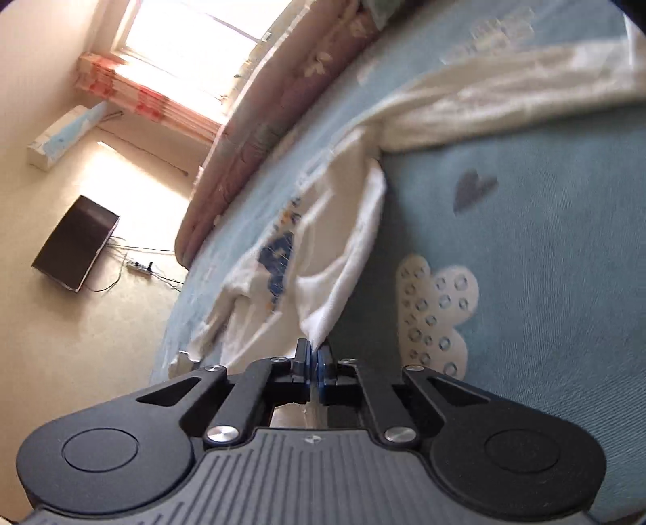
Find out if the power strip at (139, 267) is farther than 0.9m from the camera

yes

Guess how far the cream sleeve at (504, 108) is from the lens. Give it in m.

0.19

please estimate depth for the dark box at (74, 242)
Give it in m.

1.63

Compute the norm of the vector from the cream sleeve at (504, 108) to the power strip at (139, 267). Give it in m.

2.32

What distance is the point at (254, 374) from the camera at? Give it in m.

0.09

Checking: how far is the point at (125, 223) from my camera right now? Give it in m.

2.02

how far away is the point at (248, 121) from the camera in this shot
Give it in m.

0.97

